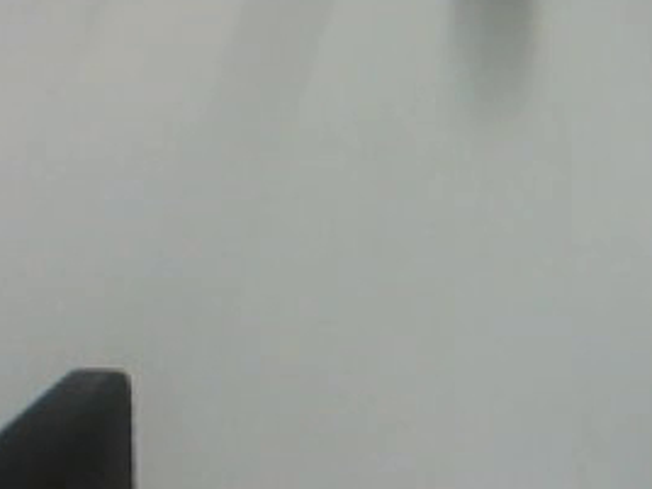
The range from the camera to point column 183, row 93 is 17.9 in.
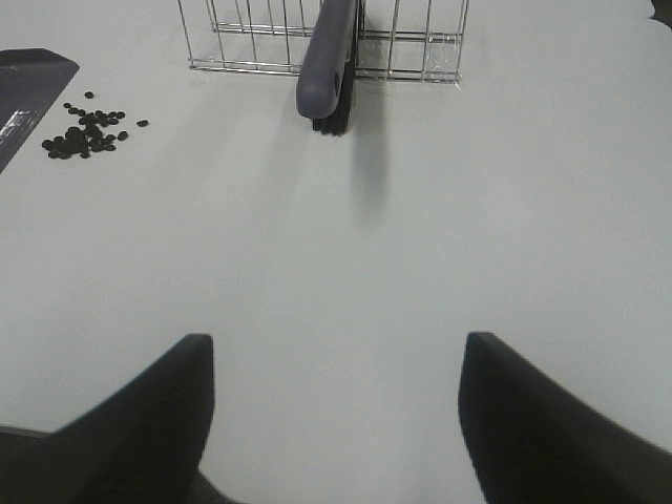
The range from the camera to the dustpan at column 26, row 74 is 23.1 in.
